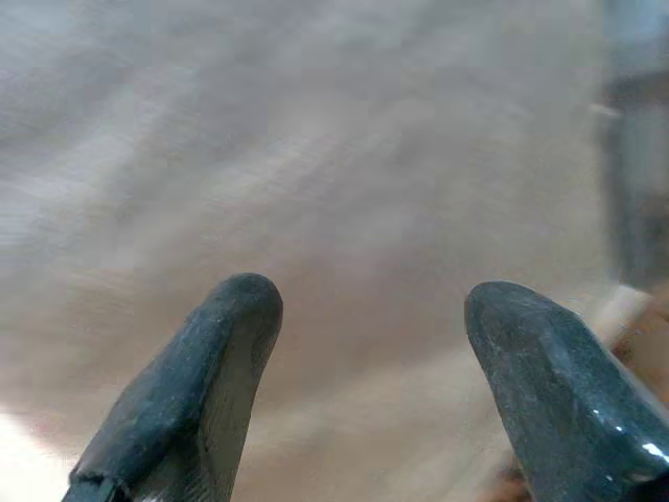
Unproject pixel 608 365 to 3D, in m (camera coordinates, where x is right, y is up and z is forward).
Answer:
(0.039, -0.017, 0.061)

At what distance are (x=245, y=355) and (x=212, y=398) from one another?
0.054 ft

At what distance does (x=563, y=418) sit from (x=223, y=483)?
0.180 feet

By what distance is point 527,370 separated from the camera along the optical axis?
72 millimetres

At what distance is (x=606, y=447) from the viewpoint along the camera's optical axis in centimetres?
5.5

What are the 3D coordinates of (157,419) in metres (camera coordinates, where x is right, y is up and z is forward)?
(-0.025, -0.023, 0.056)

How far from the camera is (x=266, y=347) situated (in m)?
0.095

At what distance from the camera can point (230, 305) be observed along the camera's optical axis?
3.09 inches

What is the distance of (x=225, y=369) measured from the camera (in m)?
0.067

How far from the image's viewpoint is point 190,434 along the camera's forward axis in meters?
0.057

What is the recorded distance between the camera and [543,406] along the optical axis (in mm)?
68

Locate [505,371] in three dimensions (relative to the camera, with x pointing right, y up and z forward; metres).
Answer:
(0.032, -0.024, 0.082)

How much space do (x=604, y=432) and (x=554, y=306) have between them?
0.025m

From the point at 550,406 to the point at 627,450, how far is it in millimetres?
13

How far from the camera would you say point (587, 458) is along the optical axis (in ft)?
0.189

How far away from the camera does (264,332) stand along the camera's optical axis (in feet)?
0.301
